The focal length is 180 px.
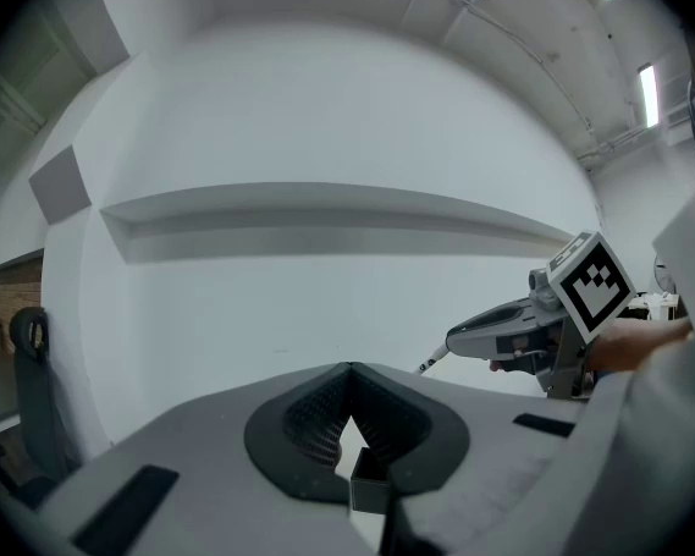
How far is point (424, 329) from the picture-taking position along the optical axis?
1.966 feet

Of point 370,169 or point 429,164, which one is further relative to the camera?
point 429,164

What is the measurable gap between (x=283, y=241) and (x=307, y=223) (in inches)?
3.59

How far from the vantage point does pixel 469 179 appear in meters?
0.506

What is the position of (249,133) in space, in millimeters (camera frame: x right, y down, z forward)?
(-260, -381, 379)

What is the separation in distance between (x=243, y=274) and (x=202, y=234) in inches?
7.71

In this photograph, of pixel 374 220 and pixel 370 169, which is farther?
pixel 374 220

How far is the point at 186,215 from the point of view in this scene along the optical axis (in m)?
0.471

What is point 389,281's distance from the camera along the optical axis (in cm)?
58.7

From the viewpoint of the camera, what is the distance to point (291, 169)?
393 mm

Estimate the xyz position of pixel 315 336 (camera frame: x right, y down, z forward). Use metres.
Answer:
(-0.094, 0.175, 0.530)

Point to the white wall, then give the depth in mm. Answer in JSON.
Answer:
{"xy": [326, 111], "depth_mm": 428}

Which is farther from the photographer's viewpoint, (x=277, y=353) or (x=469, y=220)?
(x=469, y=220)

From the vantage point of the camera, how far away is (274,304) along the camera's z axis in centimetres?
51.3

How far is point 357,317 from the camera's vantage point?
0.558m

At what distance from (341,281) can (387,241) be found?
0.678ft

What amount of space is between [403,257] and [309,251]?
310mm

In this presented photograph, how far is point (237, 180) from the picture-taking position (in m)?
0.366
